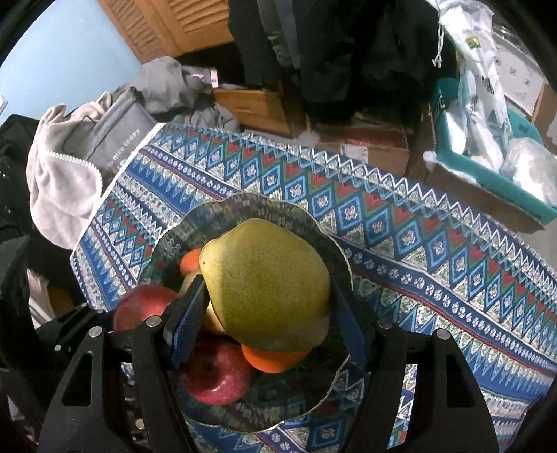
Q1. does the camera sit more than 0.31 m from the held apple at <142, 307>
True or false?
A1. false

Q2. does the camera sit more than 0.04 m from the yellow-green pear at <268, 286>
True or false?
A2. true

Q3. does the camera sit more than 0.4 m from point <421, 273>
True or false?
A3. false

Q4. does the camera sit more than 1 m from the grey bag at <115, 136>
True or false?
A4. false

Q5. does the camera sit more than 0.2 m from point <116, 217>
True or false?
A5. true

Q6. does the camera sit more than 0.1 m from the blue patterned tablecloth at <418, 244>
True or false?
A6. true

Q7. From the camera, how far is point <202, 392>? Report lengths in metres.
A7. 0.136 m

